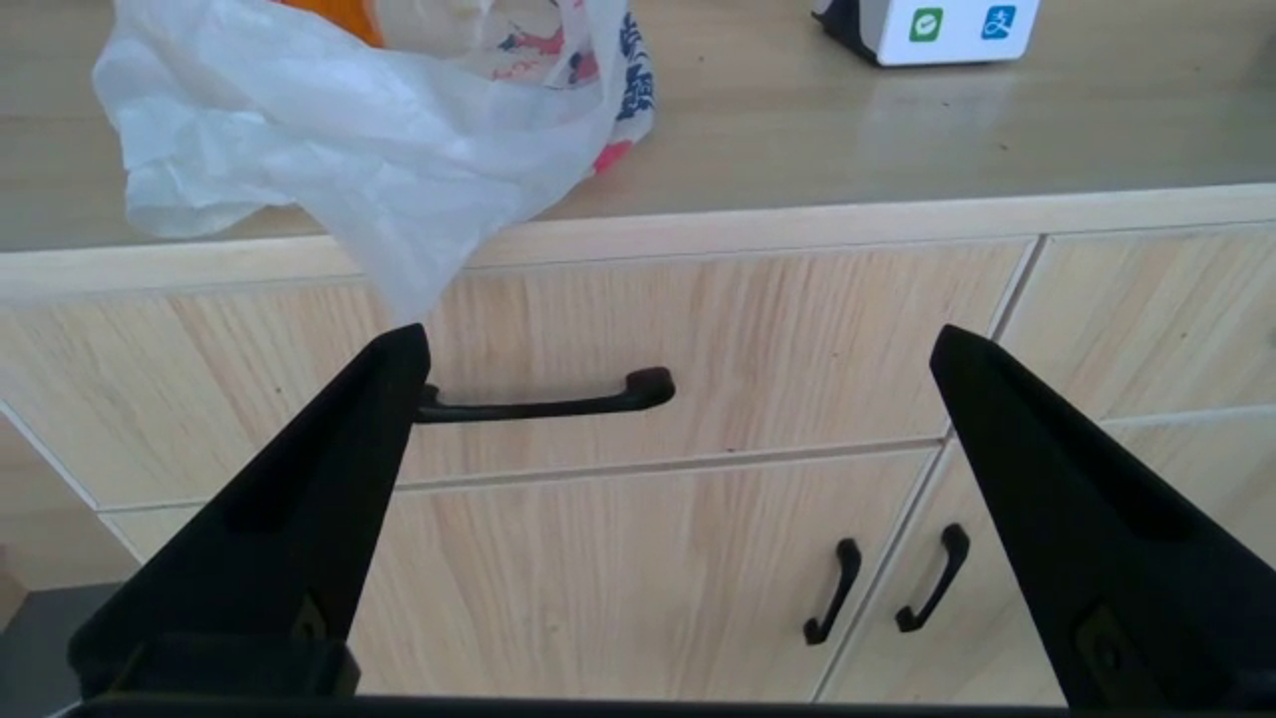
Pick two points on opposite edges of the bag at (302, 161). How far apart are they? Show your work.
Physical span ≈ 15.4 cm
Endpoints: (124, 161), (615, 161)
Span in pixels = 615 − 124 = 491 px
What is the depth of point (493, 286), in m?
0.243
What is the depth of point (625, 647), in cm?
46.9
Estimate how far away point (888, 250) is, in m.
0.255
